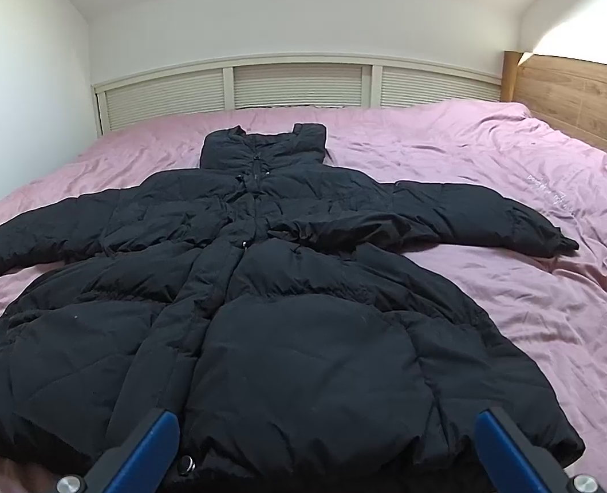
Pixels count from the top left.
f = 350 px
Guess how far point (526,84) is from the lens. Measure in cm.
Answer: Depth: 137.4 cm.
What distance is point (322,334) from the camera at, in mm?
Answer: I'd say 252 mm.
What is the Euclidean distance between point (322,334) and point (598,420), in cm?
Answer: Roughly 30.3 cm.
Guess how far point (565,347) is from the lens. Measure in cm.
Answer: I'd estimate 33.0 cm.
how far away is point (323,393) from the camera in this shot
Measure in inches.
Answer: 7.5 in.
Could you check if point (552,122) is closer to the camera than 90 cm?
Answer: Nope.
